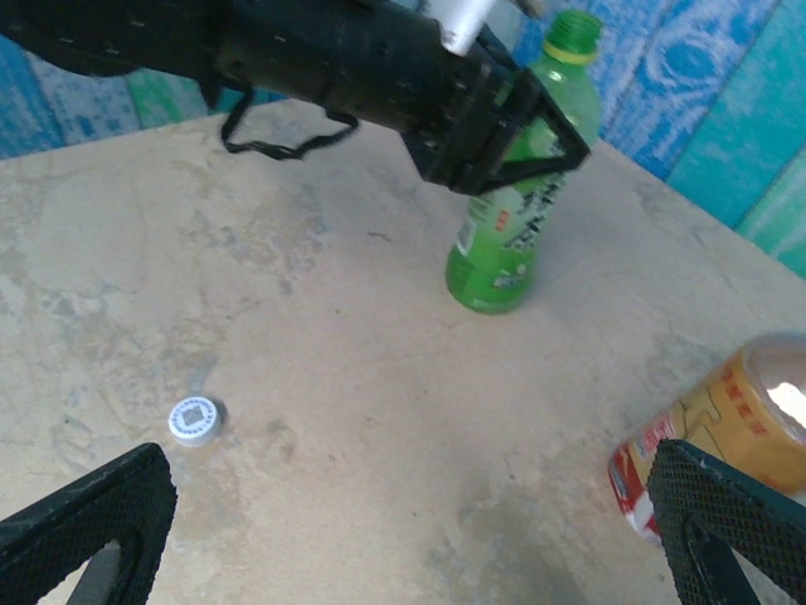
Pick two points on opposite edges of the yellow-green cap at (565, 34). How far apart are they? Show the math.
Physical size ≈ 2.6 cm
Edges: (547, 32), (597, 40)
Size in the image = √((597 - 547)² + (40 - 32)²) = 51 px
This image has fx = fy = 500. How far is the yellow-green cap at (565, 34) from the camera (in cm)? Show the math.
Distance from the camera = focal length × physical size / size in the image = 500 × 2.6 / 51 = 25.5 cm
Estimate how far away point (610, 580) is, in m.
0.283
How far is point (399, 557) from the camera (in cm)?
28.0
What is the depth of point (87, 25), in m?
0.169
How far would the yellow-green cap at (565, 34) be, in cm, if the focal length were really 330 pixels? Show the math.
Distance from the camera = focal length × physical size / size in the image = 330 × 2.6 / 51 = 16.8 cm
